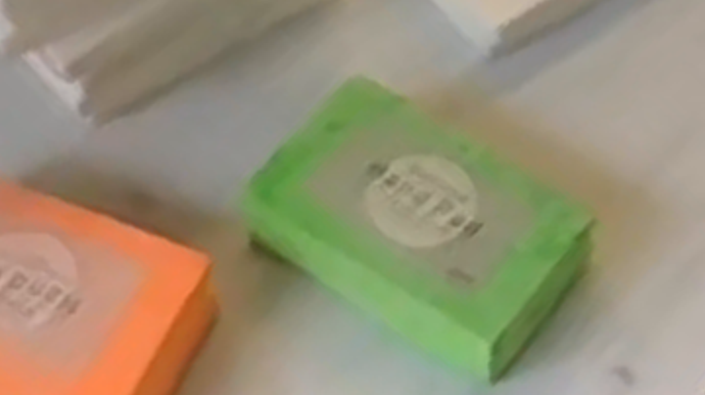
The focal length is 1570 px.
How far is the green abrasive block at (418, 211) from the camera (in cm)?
49.5
